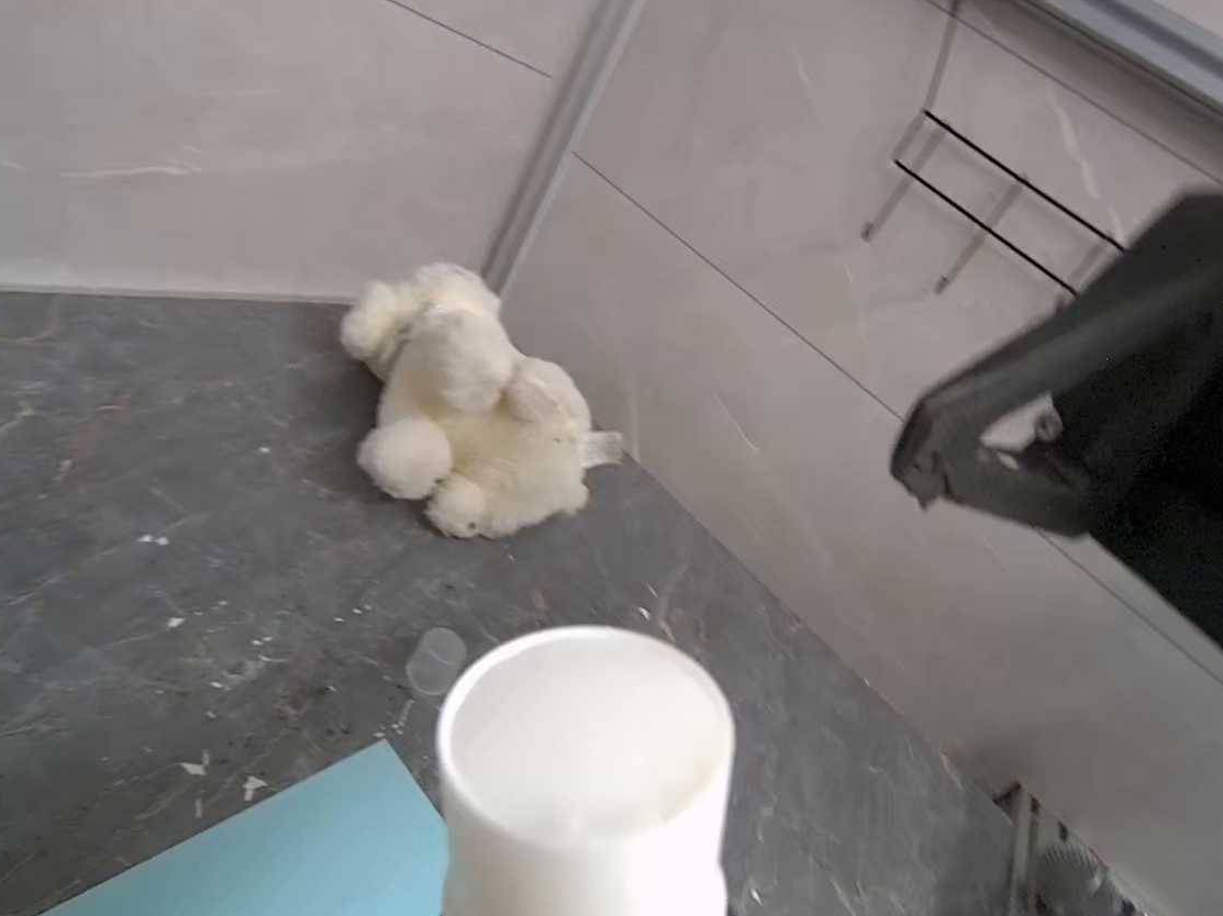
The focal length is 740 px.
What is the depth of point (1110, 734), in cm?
63.2
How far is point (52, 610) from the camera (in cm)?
32.7
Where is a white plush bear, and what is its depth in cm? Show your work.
Pixel: (481, 437)
Edge pixels: (357, 304), (551, 514)
Size in pixels = sqrt((551 - 357)^2 + (514 - 304)^2) = 286 px
True size ≈ 20.9 cm
Depth = focal length * true size / size in pixels = 740 * 20.9 / 286 = 54.1 cm
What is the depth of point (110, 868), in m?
0.270
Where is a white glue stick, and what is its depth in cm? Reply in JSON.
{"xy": [599, 853], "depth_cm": 5.0}
